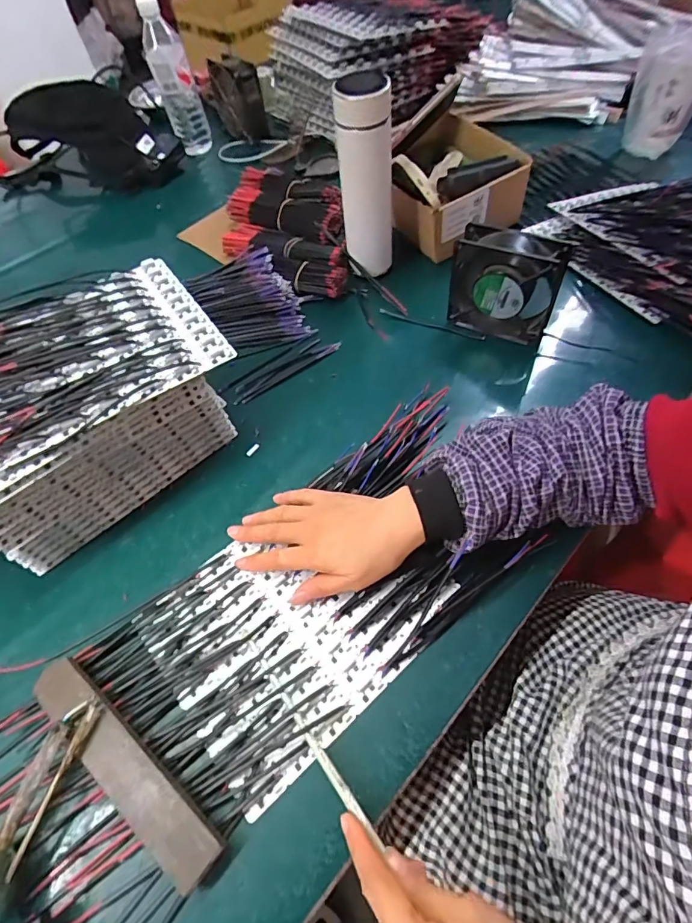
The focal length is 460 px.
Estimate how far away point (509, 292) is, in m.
0.542
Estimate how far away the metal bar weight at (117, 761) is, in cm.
35.6
